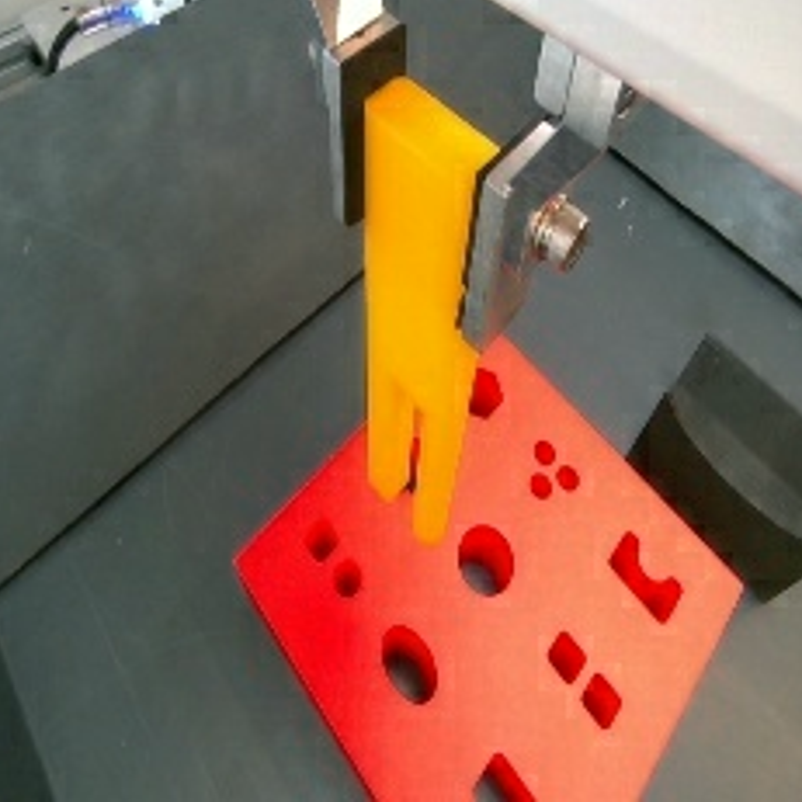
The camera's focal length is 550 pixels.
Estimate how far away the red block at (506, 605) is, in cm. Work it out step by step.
Real span ≈ 23.4 cm
Opposite edges: (348, 756), (640, 479)
Apparent span = √((640 - 348)² + (756 - 479)²) = 402 px
Depth = focal length · real span / apparent span = 550 · 23.4 / 402 = 32.0 cm
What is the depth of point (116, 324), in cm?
39.7
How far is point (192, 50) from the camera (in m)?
0.406
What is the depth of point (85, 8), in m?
0.690
